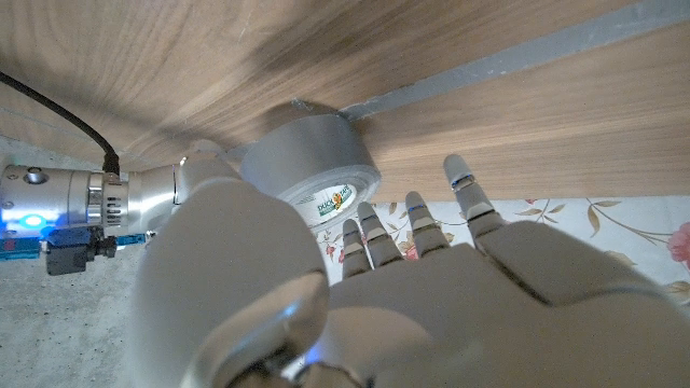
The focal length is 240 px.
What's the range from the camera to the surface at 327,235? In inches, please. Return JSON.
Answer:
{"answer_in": 22.5}
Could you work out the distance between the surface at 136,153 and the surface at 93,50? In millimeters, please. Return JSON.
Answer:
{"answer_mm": 282}
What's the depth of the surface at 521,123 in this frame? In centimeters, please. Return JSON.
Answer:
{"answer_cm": 19.0}
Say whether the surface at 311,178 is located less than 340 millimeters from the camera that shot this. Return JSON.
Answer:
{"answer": true}
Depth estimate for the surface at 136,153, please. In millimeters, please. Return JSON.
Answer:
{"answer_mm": 416}
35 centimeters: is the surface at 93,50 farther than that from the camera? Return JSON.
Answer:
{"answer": false}
